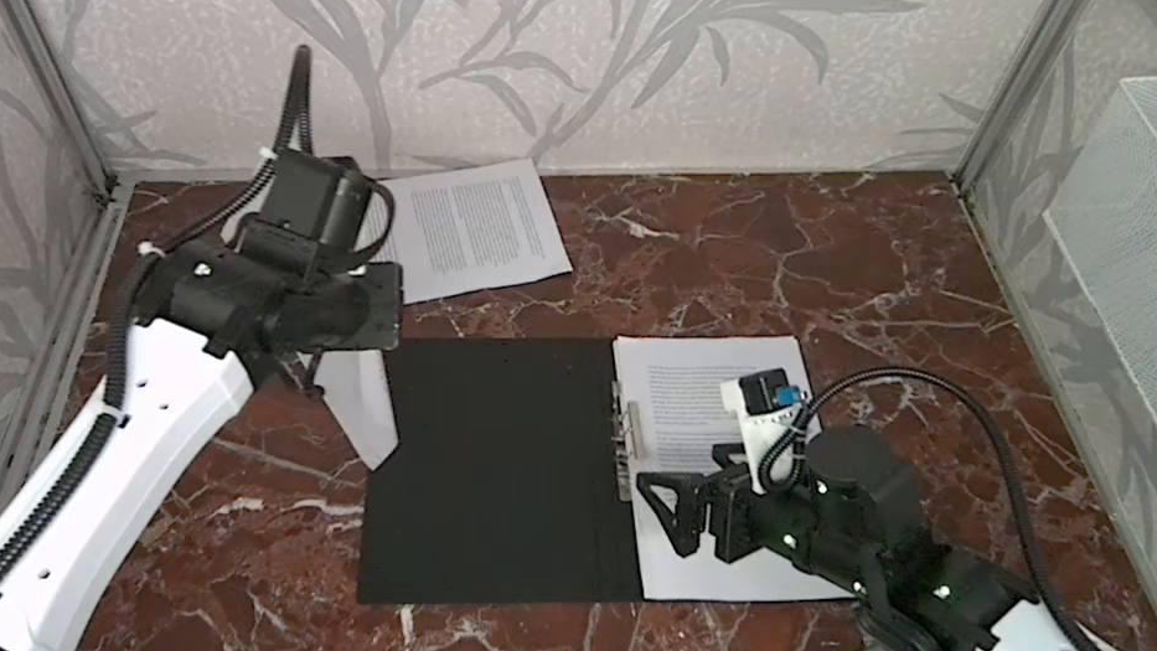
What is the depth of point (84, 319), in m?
1.112
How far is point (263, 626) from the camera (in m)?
0.867
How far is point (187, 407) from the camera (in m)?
0.479
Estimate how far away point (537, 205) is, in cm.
121.5
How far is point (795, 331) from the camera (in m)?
1.080
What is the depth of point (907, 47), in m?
1.133
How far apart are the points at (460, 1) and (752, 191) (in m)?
0.469
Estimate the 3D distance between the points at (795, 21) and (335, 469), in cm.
74.7
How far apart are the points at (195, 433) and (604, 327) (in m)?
0.670
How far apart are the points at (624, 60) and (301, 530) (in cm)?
67.1
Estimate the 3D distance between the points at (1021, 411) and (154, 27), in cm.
109.2
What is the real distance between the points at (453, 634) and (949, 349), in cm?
65.7
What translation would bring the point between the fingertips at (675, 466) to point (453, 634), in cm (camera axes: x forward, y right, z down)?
4.3, -20.0, 16.7
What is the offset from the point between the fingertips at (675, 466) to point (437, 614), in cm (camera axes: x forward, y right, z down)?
5.9, -21.6, 15.5
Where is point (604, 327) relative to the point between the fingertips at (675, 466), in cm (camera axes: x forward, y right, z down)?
27.9, -3.0, -10.2
